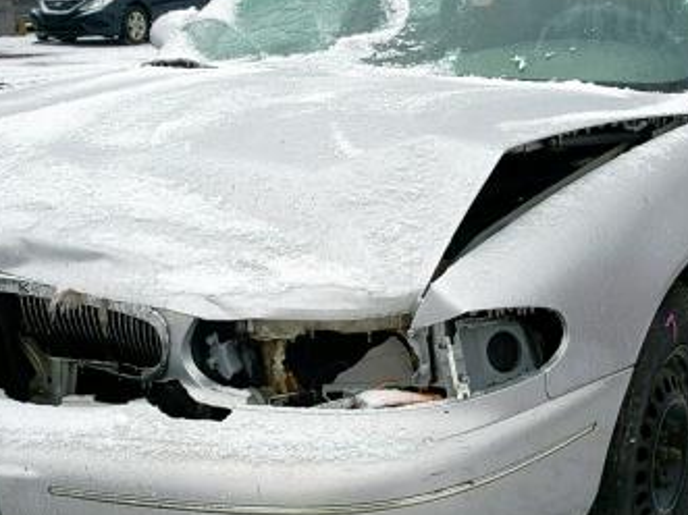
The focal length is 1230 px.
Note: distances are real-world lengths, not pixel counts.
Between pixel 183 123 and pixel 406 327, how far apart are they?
913 mm

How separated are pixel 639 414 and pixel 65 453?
107 centimetres

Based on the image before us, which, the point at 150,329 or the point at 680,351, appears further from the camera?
the point at 680,351

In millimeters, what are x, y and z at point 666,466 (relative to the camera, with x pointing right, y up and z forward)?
(666, -432, 2569)

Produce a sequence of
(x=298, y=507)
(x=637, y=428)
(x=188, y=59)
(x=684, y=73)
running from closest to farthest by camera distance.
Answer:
(x=298, y=507) → (x=637, y=428) → (x=684, y=73) → (x=188, y=59)

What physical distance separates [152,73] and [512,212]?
1509 mm

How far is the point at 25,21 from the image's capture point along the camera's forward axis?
22.0 m

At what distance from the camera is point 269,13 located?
147 inches

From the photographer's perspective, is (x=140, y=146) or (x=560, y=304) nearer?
(x=560, y=304)

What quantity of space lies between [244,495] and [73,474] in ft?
0.98

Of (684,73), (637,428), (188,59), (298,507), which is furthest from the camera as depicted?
(188,59)

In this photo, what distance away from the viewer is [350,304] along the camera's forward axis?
1998mm

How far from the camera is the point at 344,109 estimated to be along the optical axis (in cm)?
277

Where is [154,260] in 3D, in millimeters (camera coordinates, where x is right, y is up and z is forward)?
(-323, -5, 2099)

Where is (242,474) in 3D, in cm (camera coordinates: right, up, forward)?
(-16, -34, 192)

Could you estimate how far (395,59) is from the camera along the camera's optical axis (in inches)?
130

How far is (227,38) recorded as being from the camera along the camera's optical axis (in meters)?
3.71

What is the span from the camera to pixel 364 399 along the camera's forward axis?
2.01m

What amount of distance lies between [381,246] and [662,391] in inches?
29.3

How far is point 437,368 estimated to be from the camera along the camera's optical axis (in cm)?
204

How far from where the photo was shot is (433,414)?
77.6 inches

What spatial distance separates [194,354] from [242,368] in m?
0.09
